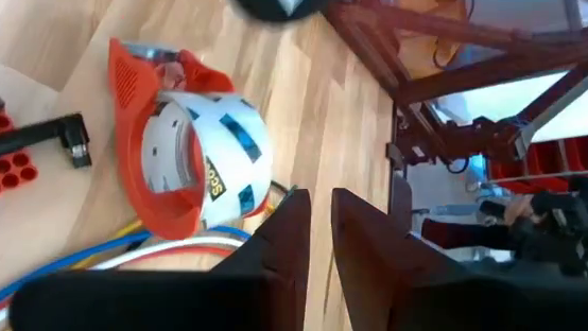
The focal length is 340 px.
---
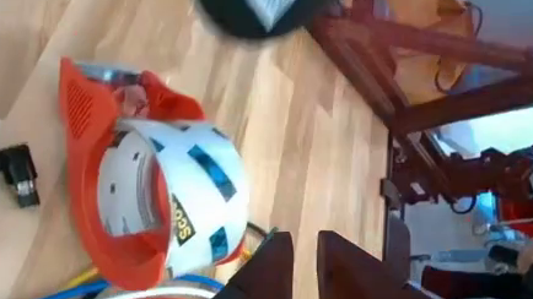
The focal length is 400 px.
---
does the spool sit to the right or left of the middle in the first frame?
Left
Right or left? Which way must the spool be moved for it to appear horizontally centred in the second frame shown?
Right
